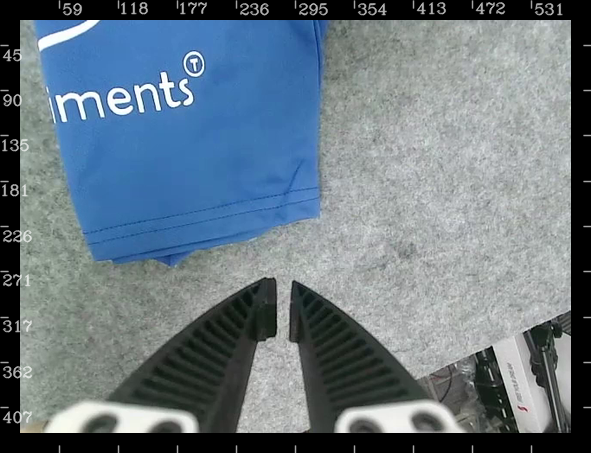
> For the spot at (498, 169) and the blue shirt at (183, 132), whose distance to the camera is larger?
Probably the spot at (498, 169).
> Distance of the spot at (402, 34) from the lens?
Depth: 9.4 in.
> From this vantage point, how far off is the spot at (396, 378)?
It's roughly 3.4 in from the lens.
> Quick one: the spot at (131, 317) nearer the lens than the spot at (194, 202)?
No
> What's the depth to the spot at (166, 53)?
It's about 8.0 in away.
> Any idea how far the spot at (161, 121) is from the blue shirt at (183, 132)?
About 0.5 in.
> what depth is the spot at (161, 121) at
It's roughly 8.3 in from the lens.
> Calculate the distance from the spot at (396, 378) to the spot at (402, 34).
It's about 8.6 in.
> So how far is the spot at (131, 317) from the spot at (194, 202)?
Estimated: 3.7 in.
